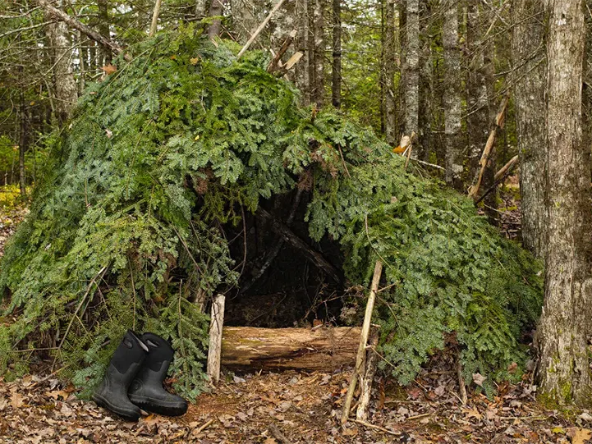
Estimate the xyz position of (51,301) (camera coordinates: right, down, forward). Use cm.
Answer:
(-218, 71, 483)

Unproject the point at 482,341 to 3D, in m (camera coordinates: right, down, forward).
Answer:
(1.80, 1.15, 5.21)

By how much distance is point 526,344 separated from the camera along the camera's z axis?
18.8 feet

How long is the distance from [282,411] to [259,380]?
582 millimetres

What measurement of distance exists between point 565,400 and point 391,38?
9.41m

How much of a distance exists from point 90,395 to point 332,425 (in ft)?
6.83

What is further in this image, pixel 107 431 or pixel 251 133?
pixel 251 133

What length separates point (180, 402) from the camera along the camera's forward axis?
15.1ft

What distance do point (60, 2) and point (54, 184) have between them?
5.63 meters

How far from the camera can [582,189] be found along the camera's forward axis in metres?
5.05

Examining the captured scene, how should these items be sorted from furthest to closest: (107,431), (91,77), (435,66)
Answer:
(435,66), (91,77), (107,431)

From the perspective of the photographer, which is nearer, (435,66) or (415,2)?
(415,2)

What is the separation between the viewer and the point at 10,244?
20.3 feet

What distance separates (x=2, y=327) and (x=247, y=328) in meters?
2.26

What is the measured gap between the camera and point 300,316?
7039mm

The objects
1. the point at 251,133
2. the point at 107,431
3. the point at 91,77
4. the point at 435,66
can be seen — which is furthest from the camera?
the point at 435,66

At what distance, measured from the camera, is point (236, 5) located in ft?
28.1

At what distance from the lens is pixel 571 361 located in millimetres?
4811

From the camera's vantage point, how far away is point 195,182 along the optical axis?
5.24 meters

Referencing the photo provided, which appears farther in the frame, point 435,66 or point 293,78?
point 435,66

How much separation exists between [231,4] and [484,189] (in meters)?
5.12

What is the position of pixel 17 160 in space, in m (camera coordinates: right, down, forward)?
(-8.92, -1.97, 17.39)

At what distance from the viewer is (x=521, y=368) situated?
5224mm
